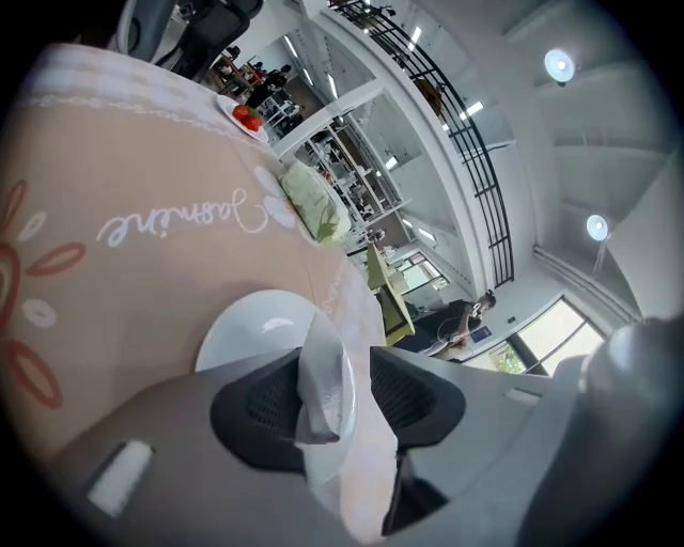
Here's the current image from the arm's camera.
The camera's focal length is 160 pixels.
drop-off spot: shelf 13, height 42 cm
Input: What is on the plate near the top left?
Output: It holds red items with a bit of green, which look like strawberries or tomatoes.
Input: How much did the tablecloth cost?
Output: Can't tell from a photo.
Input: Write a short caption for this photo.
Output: A fisheye view from a gripper over a covered table in a large, bright room.
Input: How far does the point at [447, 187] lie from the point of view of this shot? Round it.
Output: About 8ft.
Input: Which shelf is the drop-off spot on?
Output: The drop-off spot is on shelf 13.
